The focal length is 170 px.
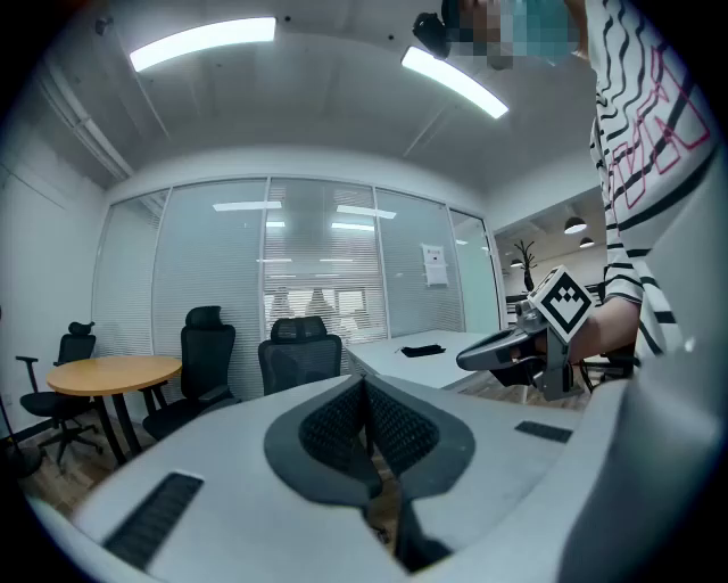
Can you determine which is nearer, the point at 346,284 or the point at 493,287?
the point at 346,284

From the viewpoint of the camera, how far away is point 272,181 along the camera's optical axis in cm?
140.4

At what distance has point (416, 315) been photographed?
67.21 inches

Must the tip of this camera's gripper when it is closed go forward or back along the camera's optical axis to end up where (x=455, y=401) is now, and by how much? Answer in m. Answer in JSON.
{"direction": "back", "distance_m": 0.041}

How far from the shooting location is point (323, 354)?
1.02m

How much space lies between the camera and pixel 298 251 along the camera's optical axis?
1414 mm

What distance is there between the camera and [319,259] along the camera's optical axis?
1464mm

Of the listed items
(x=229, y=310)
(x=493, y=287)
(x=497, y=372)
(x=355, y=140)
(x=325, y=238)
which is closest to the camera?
(x=497, y=372)

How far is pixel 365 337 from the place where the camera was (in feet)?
4.96

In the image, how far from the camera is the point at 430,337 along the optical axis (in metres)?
1.41

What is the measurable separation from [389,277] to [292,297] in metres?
0.91

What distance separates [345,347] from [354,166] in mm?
1937

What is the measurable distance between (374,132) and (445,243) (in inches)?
71.34

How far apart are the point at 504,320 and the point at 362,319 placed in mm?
2358

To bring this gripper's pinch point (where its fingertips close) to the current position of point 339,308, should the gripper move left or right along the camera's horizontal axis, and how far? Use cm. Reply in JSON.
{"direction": "left", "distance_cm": 20.6}

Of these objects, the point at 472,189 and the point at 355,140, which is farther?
the point at 472,189

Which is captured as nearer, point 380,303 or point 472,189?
point 380,303

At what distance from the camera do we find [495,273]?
2.32 m

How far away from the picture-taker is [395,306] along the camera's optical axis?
1.64 metres

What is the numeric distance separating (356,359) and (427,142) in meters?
2.88

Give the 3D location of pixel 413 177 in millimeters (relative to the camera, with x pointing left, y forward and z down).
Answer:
(-680, 1998, -1523)

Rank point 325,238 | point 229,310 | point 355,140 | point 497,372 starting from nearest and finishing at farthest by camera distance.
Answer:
point 497,372 → point 229,310 → point 325,238 → point 355,140

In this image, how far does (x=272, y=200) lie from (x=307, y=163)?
0.60 m

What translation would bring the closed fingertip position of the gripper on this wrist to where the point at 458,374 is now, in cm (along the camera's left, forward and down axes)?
(-39.4, 51.0, 29.2)

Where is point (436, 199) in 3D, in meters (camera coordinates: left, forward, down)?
(-0.983, 2.031, -1.219)

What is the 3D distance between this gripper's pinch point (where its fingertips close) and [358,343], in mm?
1435

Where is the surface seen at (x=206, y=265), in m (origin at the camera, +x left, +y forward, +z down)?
(1.309, 1.145, -0.213)
